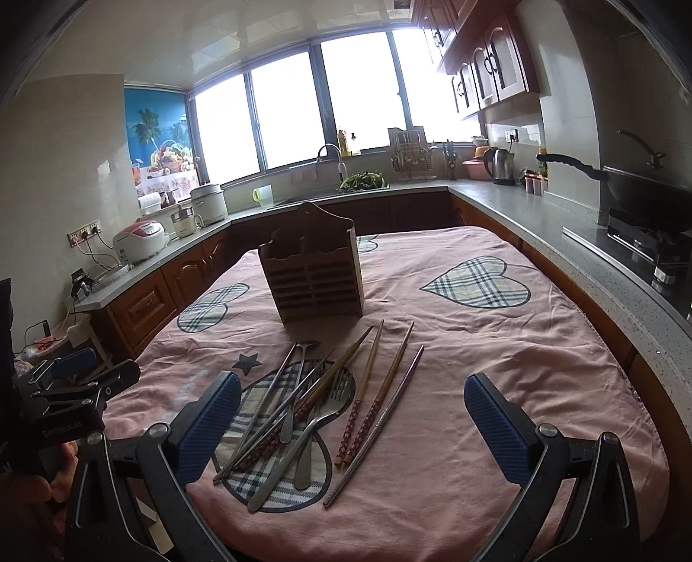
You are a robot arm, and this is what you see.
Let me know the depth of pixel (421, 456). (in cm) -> approximately 20.3 centimeters
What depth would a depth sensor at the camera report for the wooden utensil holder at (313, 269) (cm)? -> approximately 40.2 centimeters
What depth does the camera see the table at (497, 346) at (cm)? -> approximately 28.7 centimeters
